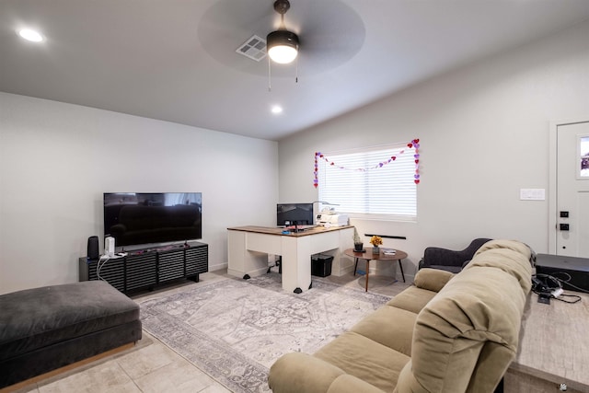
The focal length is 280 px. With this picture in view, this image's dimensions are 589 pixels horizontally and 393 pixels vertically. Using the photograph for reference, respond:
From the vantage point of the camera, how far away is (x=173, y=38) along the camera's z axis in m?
2.58

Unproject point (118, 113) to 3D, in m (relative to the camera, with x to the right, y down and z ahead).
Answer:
(-2.44, -1.15, 3.95)

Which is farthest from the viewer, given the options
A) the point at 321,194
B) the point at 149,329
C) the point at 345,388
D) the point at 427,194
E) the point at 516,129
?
the point at 321,194

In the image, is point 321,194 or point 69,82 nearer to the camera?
point 69,82

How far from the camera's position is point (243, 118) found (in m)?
4.66

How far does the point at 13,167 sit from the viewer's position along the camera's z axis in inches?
125

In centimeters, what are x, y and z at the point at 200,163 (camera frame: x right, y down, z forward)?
(-161, -57, 487)

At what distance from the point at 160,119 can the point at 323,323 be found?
3688 millimetres

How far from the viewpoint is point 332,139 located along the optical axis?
522cm

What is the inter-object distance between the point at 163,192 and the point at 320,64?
2892mm

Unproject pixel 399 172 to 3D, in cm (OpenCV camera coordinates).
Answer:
(165, -37, 446)

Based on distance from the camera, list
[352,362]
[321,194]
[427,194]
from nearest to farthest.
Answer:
1. [352,362]
2. [427,194]
3. [321,194]

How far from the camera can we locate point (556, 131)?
322 cm

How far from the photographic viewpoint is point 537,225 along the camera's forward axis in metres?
3.35

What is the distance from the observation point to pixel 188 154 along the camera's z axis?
472cm

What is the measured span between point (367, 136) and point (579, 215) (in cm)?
279

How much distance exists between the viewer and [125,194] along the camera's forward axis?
379 centimetres

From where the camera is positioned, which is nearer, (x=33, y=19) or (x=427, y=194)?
(x=33, y=19)

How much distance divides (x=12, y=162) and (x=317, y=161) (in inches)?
168

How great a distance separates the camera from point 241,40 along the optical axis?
8.76 feet

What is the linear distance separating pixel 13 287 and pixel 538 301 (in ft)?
15.8

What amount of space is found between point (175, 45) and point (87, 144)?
201cm

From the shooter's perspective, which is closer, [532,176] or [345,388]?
[345,388]
